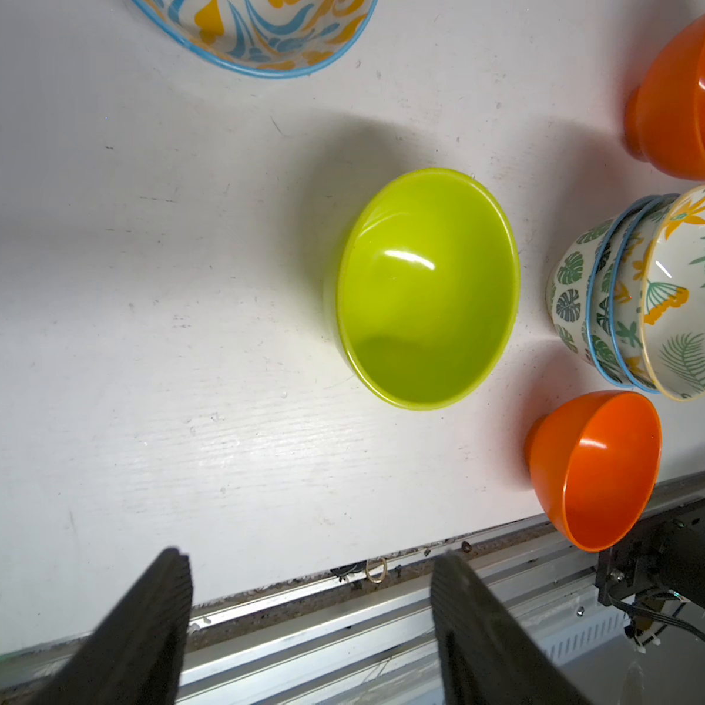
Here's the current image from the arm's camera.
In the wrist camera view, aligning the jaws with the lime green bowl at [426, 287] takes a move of 68 millimetres to the right and 9 millimetres up.
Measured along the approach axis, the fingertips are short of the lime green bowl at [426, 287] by 167 millimetres.
